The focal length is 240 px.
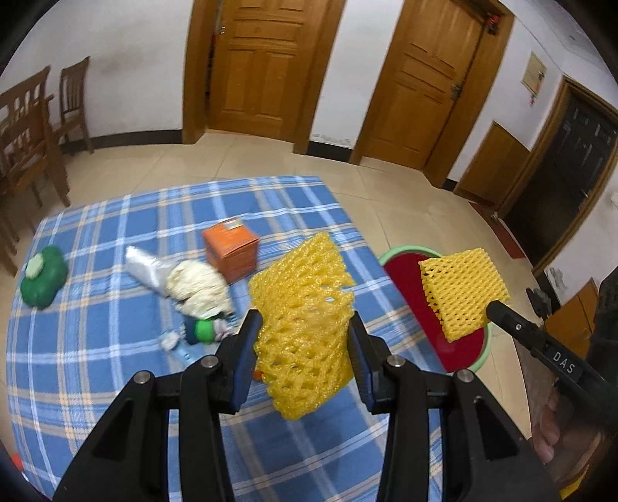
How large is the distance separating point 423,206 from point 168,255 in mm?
1756

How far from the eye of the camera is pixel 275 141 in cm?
177.8

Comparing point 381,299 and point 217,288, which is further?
point 381,299

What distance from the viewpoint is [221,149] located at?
1.551 meters

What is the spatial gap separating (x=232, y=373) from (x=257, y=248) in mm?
180

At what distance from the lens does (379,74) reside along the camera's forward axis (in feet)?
3.999

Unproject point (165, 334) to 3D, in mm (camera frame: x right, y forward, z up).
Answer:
(-133, 187, -74)

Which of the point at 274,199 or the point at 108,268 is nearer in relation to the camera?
the point at 108,268

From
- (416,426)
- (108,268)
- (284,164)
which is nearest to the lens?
(416,426)

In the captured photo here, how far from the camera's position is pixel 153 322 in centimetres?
19.8

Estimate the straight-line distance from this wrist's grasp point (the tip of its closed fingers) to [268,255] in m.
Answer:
0.164

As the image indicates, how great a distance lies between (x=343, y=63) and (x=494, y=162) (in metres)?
1.696

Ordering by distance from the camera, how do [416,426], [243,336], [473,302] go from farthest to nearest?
[473,302], [243,336], [416,426]

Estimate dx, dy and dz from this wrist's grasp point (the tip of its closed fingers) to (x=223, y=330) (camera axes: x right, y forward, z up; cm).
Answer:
(-7.4, 6.8, -3.3)

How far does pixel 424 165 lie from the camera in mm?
2063

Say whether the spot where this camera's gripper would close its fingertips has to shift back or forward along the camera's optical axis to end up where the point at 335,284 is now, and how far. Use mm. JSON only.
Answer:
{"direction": "back", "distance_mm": 23}

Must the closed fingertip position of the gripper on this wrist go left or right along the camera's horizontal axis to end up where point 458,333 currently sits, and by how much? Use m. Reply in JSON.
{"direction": "right", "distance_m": 0.133}

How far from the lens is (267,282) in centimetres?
12.3

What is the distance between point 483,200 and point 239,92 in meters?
2.622

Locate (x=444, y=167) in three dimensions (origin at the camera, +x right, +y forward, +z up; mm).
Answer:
(1274, 1810, 809)

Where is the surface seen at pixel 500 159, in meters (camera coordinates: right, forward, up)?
(1.898, 1.601, 0.941)

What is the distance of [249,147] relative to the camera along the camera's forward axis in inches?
64.28

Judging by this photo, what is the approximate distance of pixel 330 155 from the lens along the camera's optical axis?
172.1 centimetres

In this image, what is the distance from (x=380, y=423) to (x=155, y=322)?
0.243 meters

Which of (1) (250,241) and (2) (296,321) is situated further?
(1) (250,241)

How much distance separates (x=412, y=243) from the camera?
1.272 meters

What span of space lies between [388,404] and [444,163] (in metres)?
2.311
